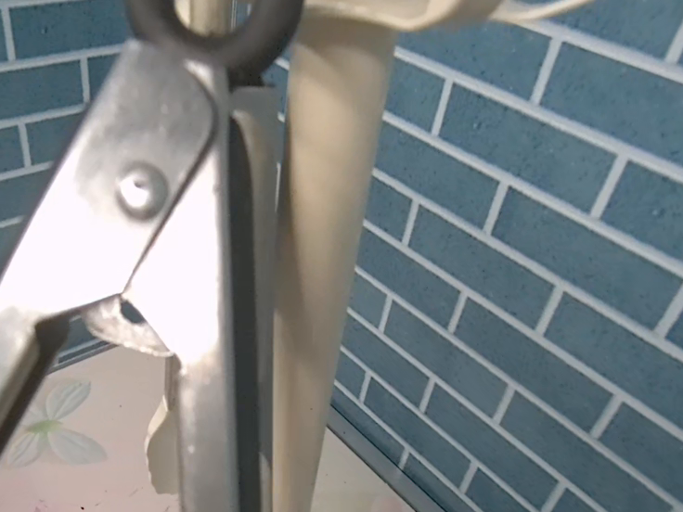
Tell me the distance from the camera to the surface at (628, 109). (Unit: cm) No need to be exact. Number only. 41
Tell me the distance from the camera to the surface at (529, 297). (Unit: cm) No need to be exact. Number only. 47
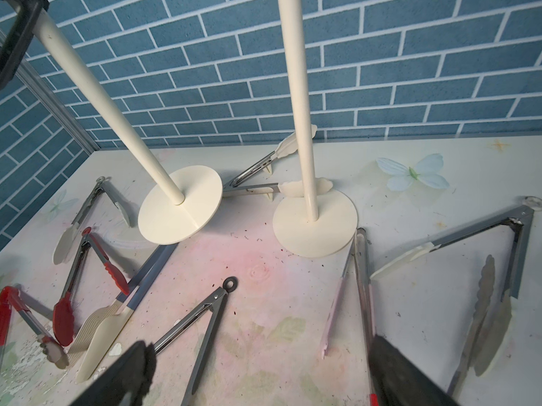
Tell me the distance from the camera to the surface at (220, 364). (Unit: cm) No need to be exact. Number only. 31
Tell me the distance from the camera to the surface at (208, 263). (Unit: cm) No need to be exact. Number only. 41
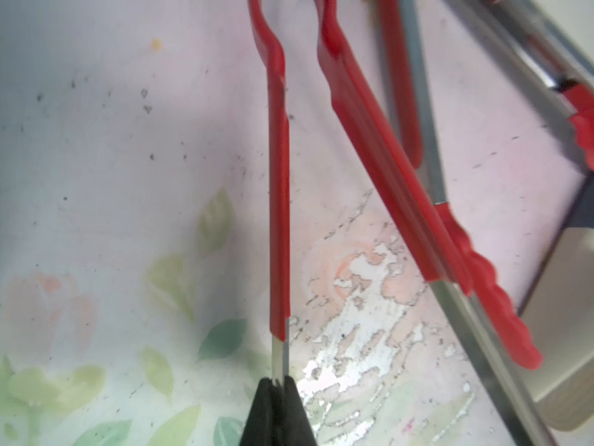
Tell me the distance from the camera to the surface at (214, 262). (Unit: cm) No need to be exact. Number only. 11
Tell me the distance from the camera to the surface at (558, 49). (Unit: cm) No need to be exact. Number only. 13
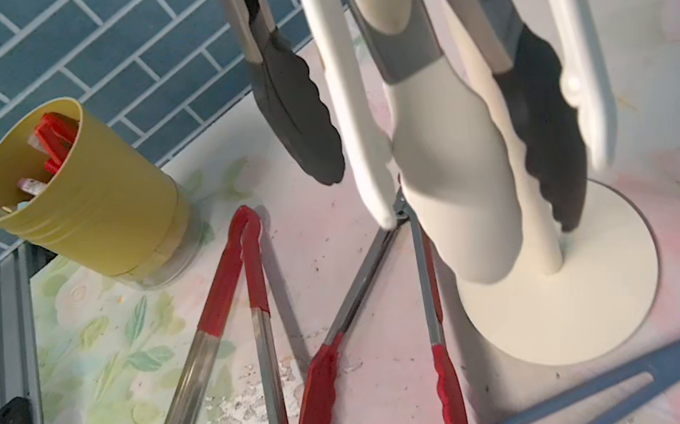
Tell me the distance from the camera to the surface at (142, 258). (Unit: cm) No need to be exact. Number only. 48
Tell me the distance from the camera to the surface at (470, 408). (Unit: cm) No need to be exact. Number only. 33
